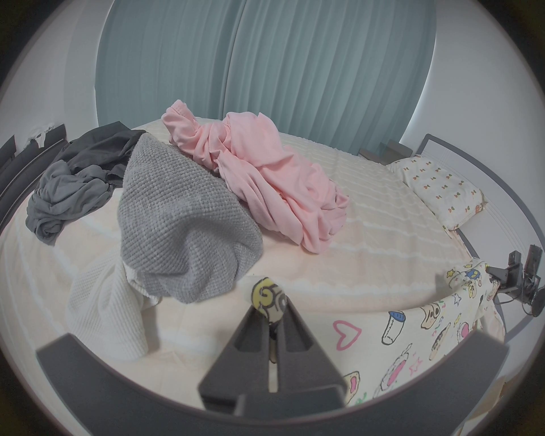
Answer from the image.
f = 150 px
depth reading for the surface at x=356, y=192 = 41.0 centimeters
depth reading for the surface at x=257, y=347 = 4.9 centimeters
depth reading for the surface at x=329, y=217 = 23.6 centimeters
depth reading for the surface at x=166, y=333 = 9.3 centimeters
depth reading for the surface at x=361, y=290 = 16.8 centimeters
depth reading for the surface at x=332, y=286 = 16.9 centimeters
